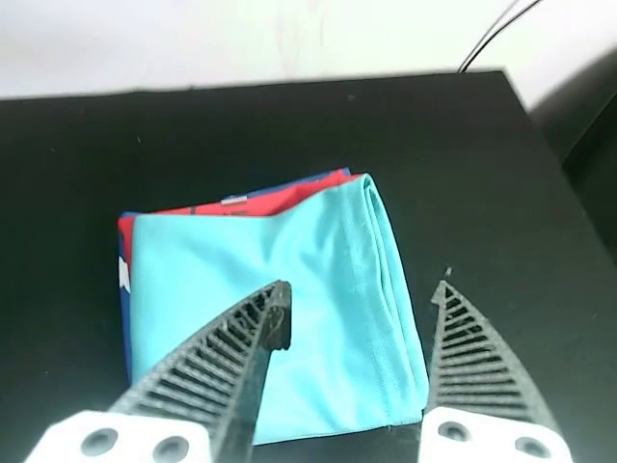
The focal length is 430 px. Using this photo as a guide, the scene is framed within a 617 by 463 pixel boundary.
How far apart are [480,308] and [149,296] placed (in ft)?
0.897

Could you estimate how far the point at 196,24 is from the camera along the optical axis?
389 mm

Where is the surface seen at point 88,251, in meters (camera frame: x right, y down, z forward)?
(-0.182, 0.015, 0.341)

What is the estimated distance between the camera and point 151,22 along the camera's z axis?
0.375m

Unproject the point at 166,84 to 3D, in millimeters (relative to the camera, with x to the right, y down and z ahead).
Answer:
(-153, -146, 432)

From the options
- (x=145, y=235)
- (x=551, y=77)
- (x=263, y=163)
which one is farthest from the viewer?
(x=551, y=77)

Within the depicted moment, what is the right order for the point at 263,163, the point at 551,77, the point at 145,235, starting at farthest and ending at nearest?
the point at 551,77 > the point at 263,163 > the point at 145,235

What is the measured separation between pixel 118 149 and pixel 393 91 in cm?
29.3

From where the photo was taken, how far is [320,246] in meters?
0.319

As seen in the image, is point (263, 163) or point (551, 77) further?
point (551, 77)

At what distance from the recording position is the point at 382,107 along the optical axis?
18.62 inches

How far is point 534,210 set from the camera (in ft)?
1.468

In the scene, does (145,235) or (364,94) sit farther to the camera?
(364,94)

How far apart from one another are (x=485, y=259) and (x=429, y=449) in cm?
36.3

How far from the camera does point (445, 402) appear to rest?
86 mm

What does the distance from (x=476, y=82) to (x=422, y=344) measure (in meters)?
0.333

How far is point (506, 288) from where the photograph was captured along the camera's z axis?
1.310 ft

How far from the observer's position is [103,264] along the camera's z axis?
1.113ft

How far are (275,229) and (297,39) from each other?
0.725ft

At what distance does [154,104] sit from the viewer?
1.364 feet

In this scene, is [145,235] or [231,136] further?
[231,136]

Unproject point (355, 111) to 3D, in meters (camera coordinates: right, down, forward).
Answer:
(0.036, -0.128, 0.462)

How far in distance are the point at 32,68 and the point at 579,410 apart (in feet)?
1.809
